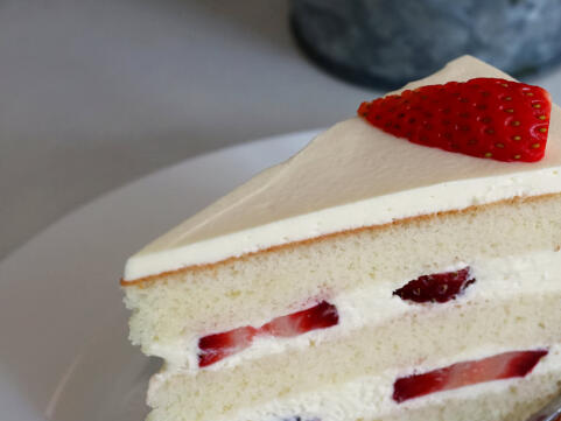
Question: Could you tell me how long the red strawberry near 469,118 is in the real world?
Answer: Maybe 4.2 cm.

